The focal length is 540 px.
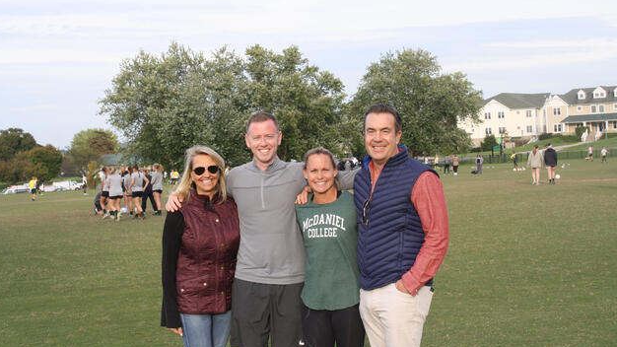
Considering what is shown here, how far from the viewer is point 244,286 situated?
3802 millimetres

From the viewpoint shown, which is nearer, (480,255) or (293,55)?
(480,255)

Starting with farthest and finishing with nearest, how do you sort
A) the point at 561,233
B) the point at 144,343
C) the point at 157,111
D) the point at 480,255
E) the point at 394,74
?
the point at 394,74 → the point at 157,111 → the point at 561,233 → the point at 480,255 → the point at 144,343

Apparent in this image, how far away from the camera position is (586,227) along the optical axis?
41.8 feet

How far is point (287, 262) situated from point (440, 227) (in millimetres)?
1137

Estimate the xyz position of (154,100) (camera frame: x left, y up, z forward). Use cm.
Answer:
(1390, 662, 4843)

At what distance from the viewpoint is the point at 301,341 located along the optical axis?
12.5 ft

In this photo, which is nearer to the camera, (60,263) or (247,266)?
(247,266)

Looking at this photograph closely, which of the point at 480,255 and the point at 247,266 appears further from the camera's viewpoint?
the point at 480,255

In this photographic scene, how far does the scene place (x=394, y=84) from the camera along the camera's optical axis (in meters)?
62.1

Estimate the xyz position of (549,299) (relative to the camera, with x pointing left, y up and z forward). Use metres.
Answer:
(-3.14, -1.64, 6.99)

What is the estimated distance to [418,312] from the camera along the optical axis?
336cm

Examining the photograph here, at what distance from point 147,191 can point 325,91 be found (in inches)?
1397

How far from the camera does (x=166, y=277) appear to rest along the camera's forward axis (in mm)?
3779

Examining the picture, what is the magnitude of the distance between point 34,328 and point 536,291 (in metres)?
6.63

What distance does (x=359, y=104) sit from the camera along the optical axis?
63989 millimetres

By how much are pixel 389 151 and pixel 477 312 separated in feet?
12.8

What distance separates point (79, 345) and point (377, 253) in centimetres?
426

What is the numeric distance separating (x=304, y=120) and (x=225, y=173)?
48.0 m

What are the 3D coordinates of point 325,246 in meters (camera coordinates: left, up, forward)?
(-0.12, -0.50, 3.65)

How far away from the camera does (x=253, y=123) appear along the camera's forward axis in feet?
13.0

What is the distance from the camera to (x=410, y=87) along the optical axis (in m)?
62.9

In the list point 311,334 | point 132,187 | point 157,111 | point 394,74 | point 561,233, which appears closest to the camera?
point 311,334
